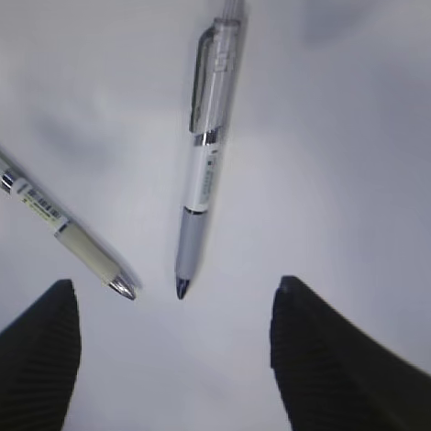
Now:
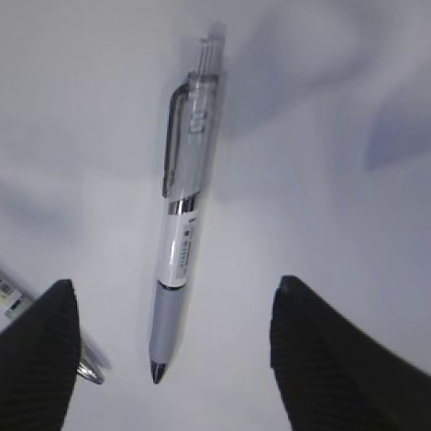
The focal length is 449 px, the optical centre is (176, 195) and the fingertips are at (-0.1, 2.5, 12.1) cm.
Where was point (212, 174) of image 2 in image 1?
[233, 110]
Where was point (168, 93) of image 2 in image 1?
[196, 36]
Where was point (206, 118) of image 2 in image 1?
[229, 59]
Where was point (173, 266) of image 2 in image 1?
[197, 192]
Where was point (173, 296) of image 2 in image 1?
[197, 220]
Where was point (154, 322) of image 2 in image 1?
[180, 242]
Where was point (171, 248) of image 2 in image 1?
[196, 176]
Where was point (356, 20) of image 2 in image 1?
out of view
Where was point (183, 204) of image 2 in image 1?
[207, 137]
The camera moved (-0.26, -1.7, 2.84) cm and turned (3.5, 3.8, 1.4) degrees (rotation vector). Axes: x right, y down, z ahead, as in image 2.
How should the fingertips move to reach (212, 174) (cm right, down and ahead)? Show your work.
In image 1: (233, 110)
Lens distortion: small
Corrected for the turn = (233, 110) rotated by (-3.5, -3.8, -1.4) degrees = (201, 138)
Parallax in y = 138 - 174 = -36 px
Pixels from centre = 138 - 195 = -57 px
Depth = (focal length × move down - pixels from centre × move ahead) / parallax = (449 × (-1.7) - (-57) × 2.84) / (-36) = (-763.3 - (-161.88)) / (-36) = -601.42 / (-36) = 16.7 cm
Right of the camera = (x - centre x) × depth / focal length = (212 - 176) × 16.7 / 449 = 1.3 cm
Down from the camera = (y - centre y) × depth / focal length = (174 - 195) × 16.7 / 449 = -0.8 cm
Offset = (right, down, depth) - fingertips = (1.3, -0.8, 16.7) - (-0.1, 2.5, 12.1) = (1.4, -3.3, 4.6) cm
Would the fingertips close on that exact spot? no
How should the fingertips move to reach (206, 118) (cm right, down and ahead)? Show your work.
In image 1: (229, 59)
Lens distortion: small
Corrected for the turn = (229, 59) rotated by (-3.5, -3.8, -1.4) degrees = (195, 88)
Parallax in y = 88 - 118 = -30 px
Pixels from centre = 88 - 195 = -107 px
Depth = (focal length × move down - pixels from centre × move ahead) / parallax = (449 × (-1.7) - (-107) × 2.84) / (-30) = (-763.3 - (-303.88)) / (-30) = -459.42 / (-30) = 15.3 cm
Right of the camera = (x - centre x) × depth / focal length = (206 - 176) × 15.3 / 449 = 1.0 cm
Down from the camera = (y - centre y) × depth / focal length = (118 - 195) × 15.3 / 449 = -2.6 cm
Offset = (right, down, depth) - fingertips = (1.0, -2.6, 15.3) - (-0.1, 2.5, 12.1) = (1.1, -5.1, 3.2) cm
Would the fingertips close on that exact spot? no
